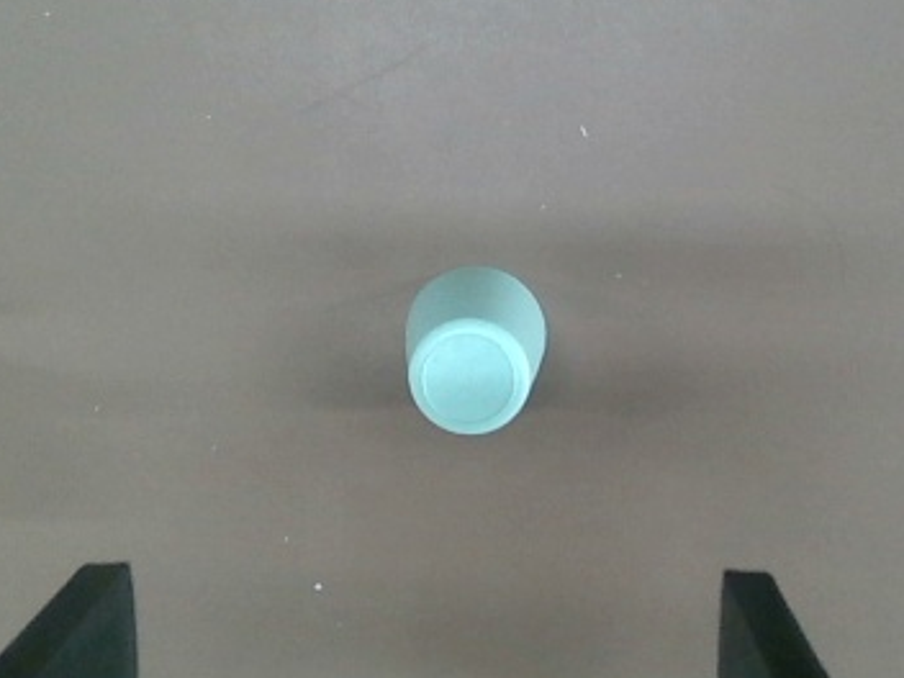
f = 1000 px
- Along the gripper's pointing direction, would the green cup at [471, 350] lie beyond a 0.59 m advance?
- no
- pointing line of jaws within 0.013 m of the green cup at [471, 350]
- no
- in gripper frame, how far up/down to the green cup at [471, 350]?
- 0.029 m down
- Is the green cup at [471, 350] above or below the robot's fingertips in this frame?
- above
